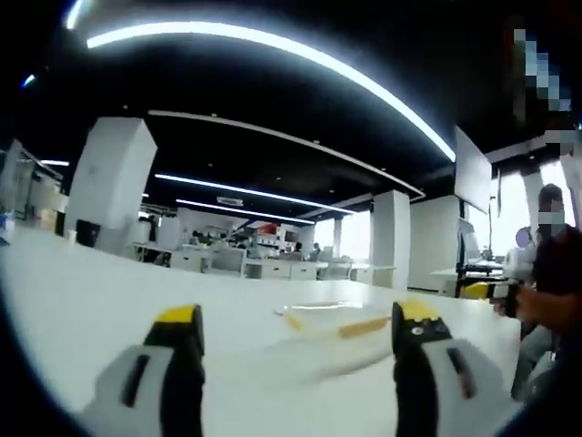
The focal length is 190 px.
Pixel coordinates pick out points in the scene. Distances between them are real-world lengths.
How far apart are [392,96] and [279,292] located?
216.6cm

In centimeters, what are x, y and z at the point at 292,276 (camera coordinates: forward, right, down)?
(250.0, -3.2, 78.3)

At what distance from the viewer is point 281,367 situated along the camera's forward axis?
0.233 m

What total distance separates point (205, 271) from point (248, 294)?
5.562ft

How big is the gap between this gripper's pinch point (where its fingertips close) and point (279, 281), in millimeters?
989

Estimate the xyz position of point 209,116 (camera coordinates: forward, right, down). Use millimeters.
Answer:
(2326, -1244, -1485)

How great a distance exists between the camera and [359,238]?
5654 mm

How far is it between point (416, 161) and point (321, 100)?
239.1cm

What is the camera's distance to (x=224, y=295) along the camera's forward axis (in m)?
0.629

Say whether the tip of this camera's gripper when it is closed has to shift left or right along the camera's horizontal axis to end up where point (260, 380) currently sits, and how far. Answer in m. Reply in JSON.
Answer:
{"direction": "left", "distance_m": 0.045}

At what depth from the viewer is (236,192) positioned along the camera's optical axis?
16.771 feet

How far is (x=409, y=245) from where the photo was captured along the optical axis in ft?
13.859

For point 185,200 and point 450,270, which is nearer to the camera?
point 450,270

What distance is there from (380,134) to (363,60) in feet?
5.026

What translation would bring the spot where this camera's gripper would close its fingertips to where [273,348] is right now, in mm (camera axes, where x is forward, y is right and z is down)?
(174, -38, 193)

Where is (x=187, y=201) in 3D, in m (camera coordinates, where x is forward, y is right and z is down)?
(5.136, -3.218, -0.486)

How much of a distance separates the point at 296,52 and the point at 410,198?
192.92 inches

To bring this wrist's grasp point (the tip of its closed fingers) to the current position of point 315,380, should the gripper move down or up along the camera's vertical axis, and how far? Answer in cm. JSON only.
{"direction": "down", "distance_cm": 18.2}

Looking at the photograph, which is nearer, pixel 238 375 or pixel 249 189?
pixel 238 375

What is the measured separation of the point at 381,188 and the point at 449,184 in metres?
1.979

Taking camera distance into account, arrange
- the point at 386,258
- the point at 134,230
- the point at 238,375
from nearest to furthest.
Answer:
the point at 238,375 < the point at 134,230 < the point at 386,258

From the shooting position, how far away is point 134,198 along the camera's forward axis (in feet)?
7.562

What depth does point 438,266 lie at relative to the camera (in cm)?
369.2

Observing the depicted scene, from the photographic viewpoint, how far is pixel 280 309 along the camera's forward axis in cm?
55.3

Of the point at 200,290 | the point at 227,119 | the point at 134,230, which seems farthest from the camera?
the point at 227,119

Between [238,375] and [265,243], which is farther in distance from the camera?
[265,243]

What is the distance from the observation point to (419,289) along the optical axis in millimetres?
3971
